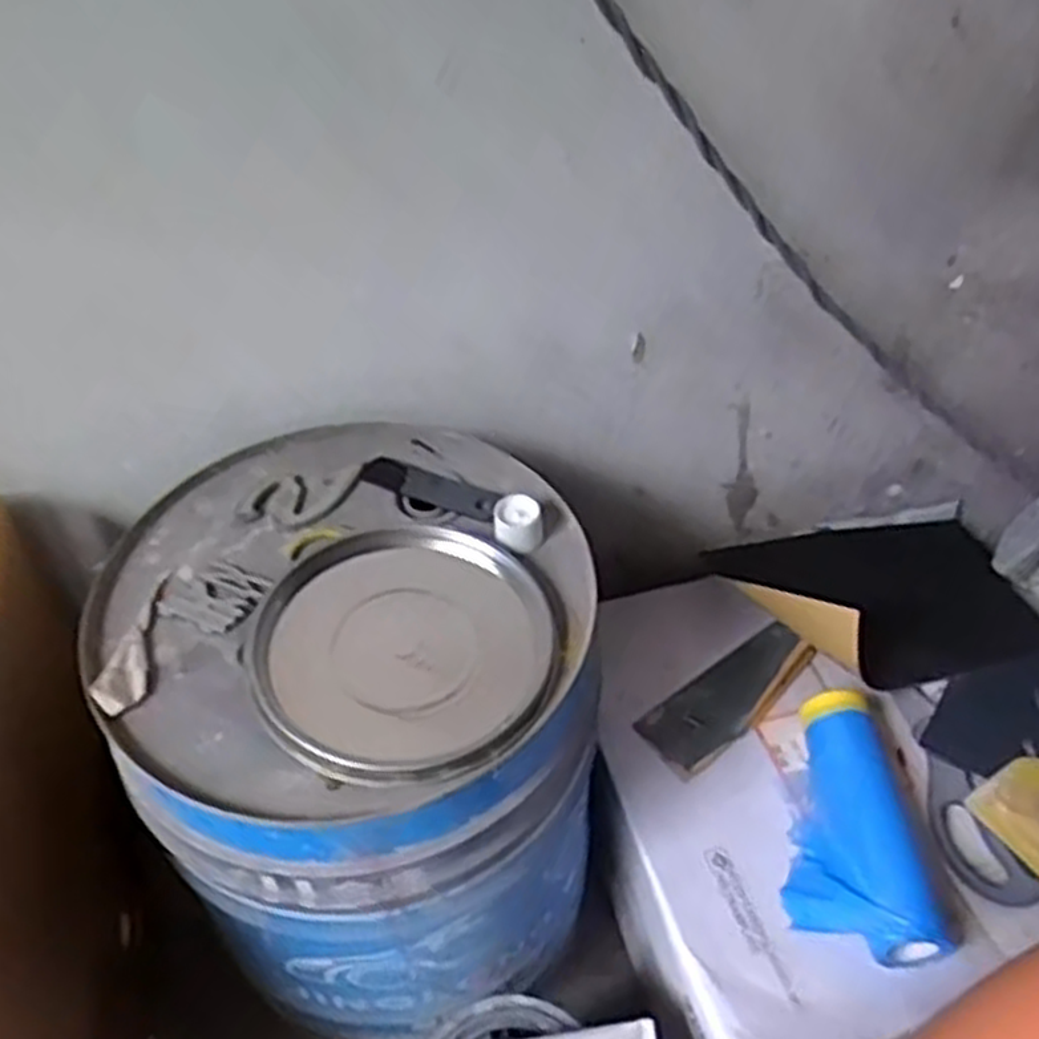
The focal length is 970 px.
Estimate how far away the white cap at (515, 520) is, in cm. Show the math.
Opposite edges: (518, 493), (518, 554)
True size ≈ 3.3 cm
Size in the image = 554 − 493 = 61 px
Distance from the camera = focal length × true size ÷ size in the image = 970 × 3.3 ÷ 61 = 52.5 cm
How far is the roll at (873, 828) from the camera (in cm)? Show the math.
Opposite edges: (808, 700), (907, 966)
True size ≈ 16.9 cm
Size in the image = √((907 − 808)² + (966 − 700)²) = 284 px
Distance from the camera = focal length × true size ÷ size in the image = 970 × 16.9 ÷ 284 = 57.7 cm
